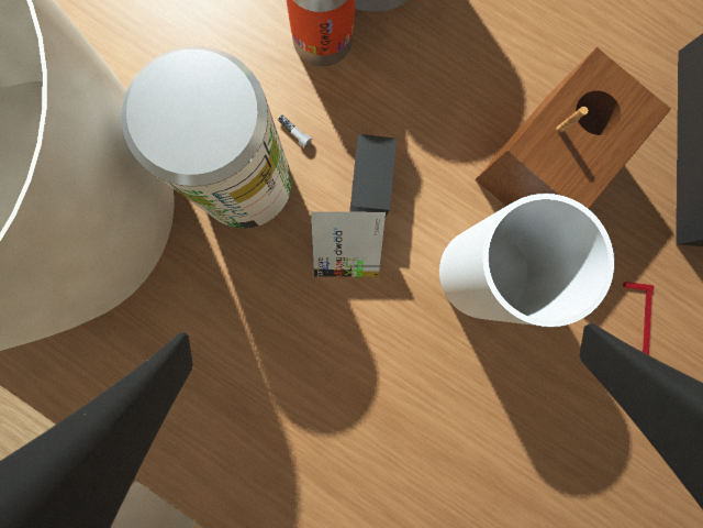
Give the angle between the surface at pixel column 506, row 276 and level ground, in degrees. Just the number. 0
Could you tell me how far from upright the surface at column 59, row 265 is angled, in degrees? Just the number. 1
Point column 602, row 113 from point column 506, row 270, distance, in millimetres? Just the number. 116
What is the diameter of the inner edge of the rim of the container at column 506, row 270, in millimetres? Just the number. 61
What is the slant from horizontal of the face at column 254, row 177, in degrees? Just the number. 90
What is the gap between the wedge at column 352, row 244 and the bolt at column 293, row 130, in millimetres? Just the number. 55
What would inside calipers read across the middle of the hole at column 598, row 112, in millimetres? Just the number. 28
